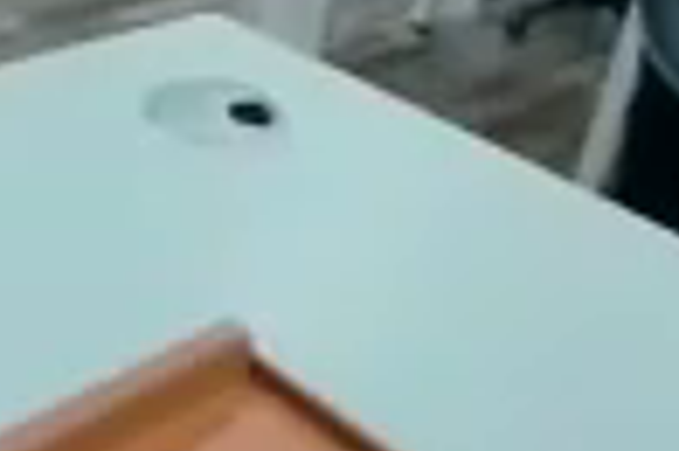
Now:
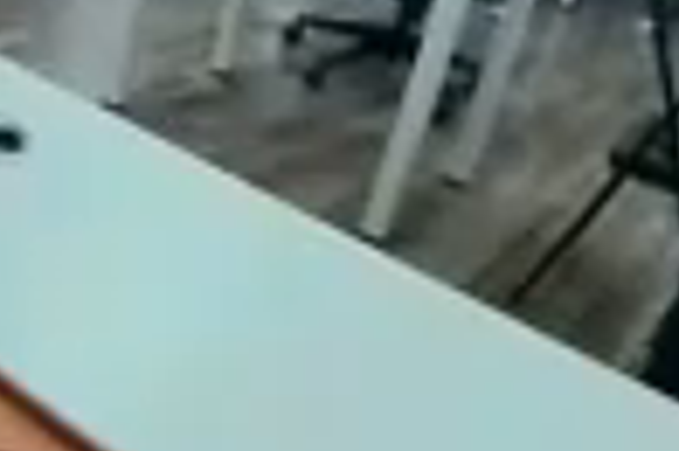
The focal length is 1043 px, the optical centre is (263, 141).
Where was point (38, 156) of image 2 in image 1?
[291, 130]
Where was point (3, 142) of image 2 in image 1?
[250, 116]
